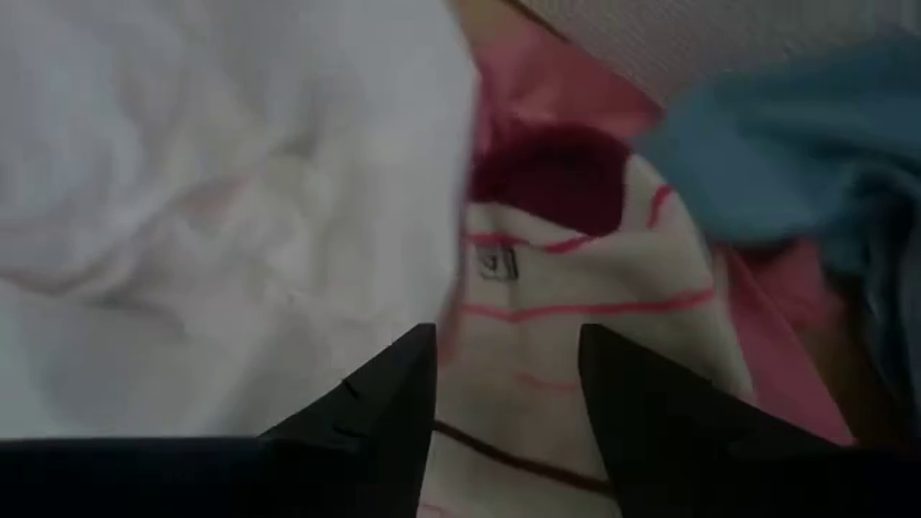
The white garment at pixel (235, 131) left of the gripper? Yes.
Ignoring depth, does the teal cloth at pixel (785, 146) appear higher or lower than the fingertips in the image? Higher.
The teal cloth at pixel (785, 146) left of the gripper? No.
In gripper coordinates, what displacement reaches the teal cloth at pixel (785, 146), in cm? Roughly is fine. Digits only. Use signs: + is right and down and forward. 7, -4, 2
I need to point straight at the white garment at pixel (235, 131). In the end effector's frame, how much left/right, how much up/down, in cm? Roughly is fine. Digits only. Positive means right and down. -8, -4
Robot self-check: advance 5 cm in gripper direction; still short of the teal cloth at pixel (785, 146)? No.
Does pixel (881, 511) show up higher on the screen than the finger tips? No.
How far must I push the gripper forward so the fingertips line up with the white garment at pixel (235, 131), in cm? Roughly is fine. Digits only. 5
